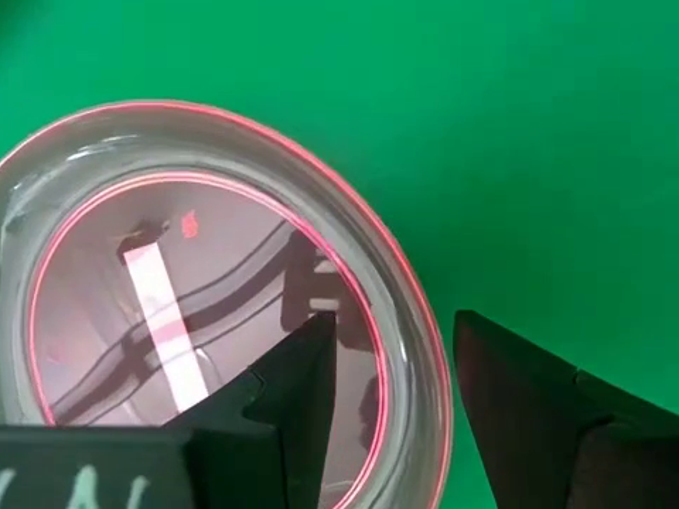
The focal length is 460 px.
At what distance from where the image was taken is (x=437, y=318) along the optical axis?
0.123 meters

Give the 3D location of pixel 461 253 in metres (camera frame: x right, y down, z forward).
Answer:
(0.032, 0.000, 0.119)

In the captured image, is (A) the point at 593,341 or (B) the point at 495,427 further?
(A) the point at 593,341

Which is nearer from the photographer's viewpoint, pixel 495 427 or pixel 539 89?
pixel 495 427

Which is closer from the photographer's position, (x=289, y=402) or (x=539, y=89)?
(x=289, y=402)

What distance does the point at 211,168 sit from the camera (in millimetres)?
132

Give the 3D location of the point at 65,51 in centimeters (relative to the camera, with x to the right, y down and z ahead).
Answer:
(-8.2, -6.1, 13.8)

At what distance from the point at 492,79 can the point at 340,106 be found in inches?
1.53

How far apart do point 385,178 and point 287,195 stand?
2.8 cm

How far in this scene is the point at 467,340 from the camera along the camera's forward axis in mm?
94

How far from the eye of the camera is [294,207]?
128 millimetres

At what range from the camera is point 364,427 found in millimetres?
132

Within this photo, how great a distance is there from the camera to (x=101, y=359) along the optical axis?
0.153 meters

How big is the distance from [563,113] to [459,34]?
32 millimetres

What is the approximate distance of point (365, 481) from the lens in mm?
134

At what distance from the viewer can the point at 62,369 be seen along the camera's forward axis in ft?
0.517
